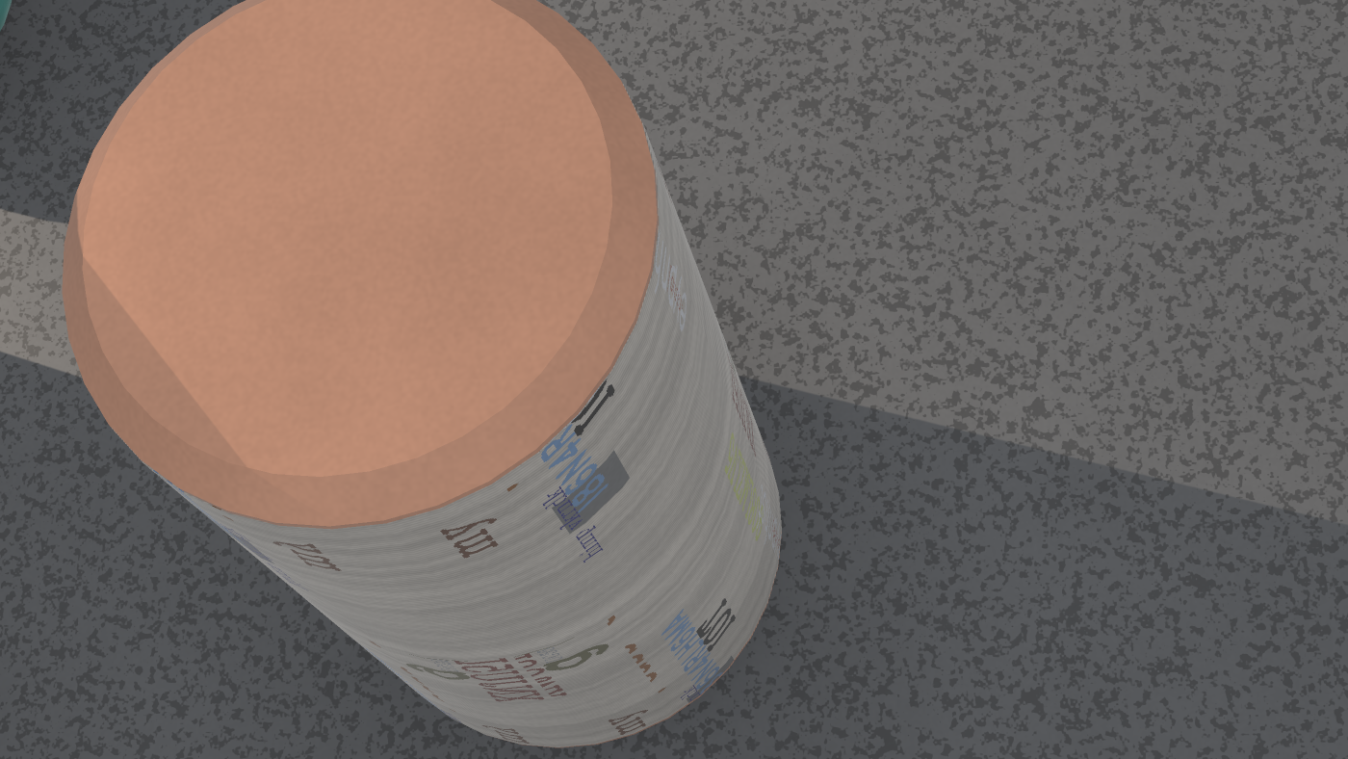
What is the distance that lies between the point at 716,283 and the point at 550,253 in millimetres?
131

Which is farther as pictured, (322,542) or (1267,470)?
(1267,470)

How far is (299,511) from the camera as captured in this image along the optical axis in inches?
9.05

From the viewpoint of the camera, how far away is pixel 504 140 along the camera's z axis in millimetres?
238

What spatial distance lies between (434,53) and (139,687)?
0.493 ft

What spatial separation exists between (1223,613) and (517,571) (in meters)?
0.125

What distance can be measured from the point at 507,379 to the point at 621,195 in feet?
0.076

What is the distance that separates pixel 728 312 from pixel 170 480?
141mm

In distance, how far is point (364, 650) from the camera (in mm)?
350

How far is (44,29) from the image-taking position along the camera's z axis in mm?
400

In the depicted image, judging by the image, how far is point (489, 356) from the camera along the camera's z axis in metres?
0.229

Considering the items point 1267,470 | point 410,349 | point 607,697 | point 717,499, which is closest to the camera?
point 410,349

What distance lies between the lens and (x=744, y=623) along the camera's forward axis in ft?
1.078

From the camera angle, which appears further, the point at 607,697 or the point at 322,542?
the point at 607,697

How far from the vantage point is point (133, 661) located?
1.165 feet

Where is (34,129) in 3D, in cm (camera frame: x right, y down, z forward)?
(-11.2, -4.4, 39.3)

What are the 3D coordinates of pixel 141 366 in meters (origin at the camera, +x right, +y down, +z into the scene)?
(-0.056, -0.001, 0.235)

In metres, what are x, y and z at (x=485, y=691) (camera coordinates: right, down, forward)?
(-0.025, 0.042, 0.300)

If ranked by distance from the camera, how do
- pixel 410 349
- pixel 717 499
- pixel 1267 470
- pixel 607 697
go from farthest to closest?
pixel 1267 470 → pixel 607 697 → pixel 717 499 → pixel 410 349

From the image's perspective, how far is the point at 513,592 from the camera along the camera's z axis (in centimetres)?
26.0

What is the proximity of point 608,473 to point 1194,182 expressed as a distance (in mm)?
146

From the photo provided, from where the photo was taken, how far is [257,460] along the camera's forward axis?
229 millimetres

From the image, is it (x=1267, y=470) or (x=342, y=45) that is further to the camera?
(x=1267, y=470)
